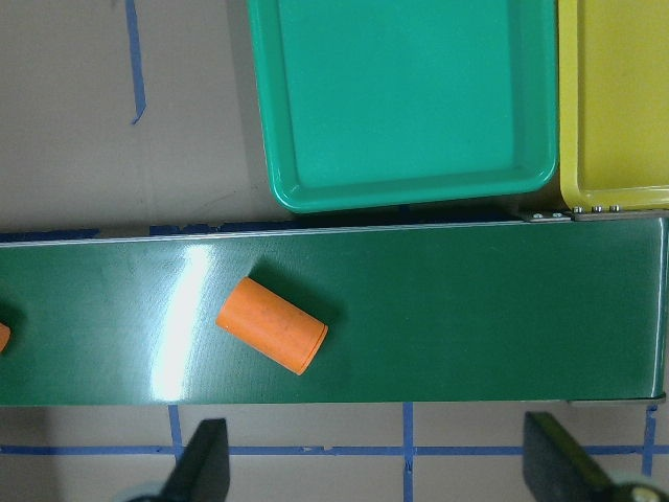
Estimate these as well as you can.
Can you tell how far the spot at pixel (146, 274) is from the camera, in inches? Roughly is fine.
16 in

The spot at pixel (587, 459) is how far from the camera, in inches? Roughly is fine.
5 in

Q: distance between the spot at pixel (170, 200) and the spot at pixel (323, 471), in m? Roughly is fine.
0.32 m

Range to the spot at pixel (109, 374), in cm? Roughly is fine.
43 cm

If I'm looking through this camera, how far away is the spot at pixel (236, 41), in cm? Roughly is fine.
44 cm

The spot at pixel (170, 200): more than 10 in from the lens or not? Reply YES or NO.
YES

